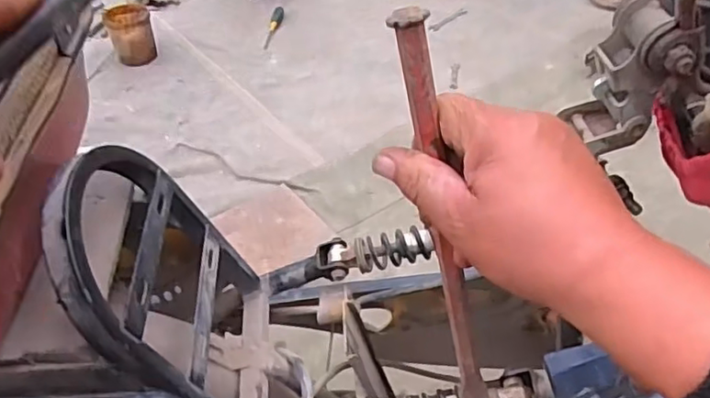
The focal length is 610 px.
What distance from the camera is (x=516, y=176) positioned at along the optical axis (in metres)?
0.263

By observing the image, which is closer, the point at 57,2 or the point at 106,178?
the point at 57,2

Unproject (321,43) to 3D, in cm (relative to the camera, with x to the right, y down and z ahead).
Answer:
(-9.1, -43.2, 171.3)

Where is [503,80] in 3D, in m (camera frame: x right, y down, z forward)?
(0.389, -0.311, 1.589)

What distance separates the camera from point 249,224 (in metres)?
1.208

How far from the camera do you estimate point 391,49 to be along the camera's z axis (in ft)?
5.147

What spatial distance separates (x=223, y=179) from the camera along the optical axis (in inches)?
52.02

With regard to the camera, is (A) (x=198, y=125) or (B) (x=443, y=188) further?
(A) (x=198, y=125)

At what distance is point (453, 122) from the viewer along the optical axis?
290 mm

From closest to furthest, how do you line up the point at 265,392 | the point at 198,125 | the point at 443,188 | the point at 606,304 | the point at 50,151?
the point at 606,304 < the point at 443,188 < the point at 50,151 < the point at 265,392 < the point at 198,125

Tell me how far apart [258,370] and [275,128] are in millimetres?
987

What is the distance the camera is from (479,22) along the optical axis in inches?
71.94

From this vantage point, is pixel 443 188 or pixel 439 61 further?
pixel 439 61

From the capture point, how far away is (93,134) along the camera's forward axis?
4.684 ft

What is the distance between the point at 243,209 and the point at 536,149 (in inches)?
40.15

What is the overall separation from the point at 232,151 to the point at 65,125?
3.039 ft

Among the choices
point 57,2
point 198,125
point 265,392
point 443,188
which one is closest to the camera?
point 57,2

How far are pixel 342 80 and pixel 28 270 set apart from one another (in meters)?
1.265

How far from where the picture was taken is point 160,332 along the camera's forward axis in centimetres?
49.3

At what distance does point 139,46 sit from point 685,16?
1526mm

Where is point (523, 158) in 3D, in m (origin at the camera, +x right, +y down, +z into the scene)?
(0.074, -0.018, 0.266)

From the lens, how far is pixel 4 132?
336mm

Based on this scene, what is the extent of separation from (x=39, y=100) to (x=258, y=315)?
26.8 centimetres
